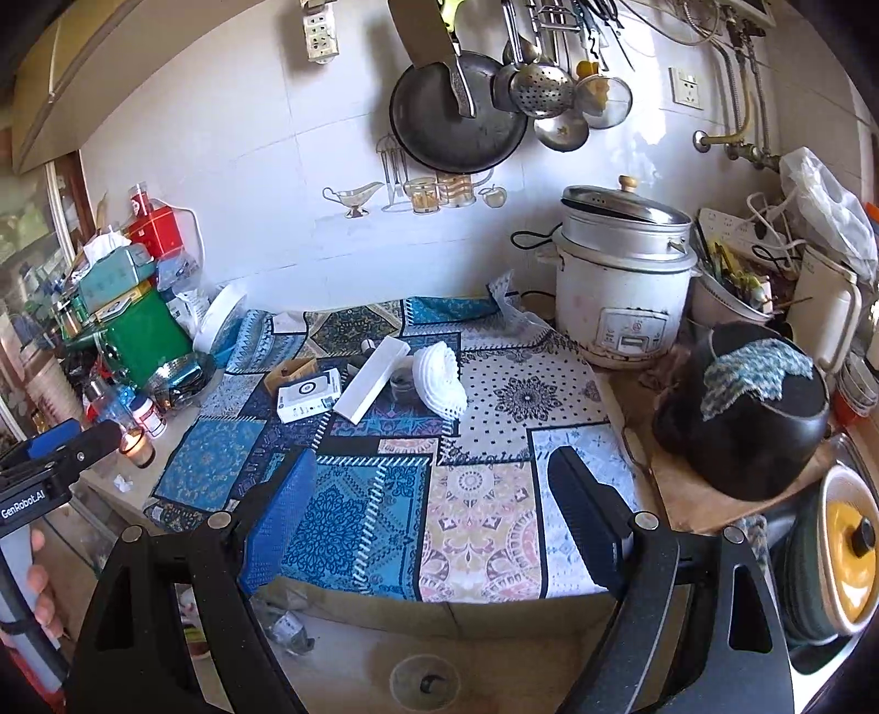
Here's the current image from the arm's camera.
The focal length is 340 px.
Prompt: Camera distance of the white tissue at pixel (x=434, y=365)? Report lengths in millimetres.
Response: That's 462 millimetres.

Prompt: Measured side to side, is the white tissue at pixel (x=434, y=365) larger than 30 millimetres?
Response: yes

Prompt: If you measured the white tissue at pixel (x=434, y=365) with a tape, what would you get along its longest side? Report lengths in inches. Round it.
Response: Looks like 4 inches.

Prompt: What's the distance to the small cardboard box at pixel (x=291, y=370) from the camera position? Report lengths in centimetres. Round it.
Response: 64 centimetres from the camera.

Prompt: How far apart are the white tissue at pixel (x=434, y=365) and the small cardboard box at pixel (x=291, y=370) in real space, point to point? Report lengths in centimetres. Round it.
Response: I get 33 centimetres.

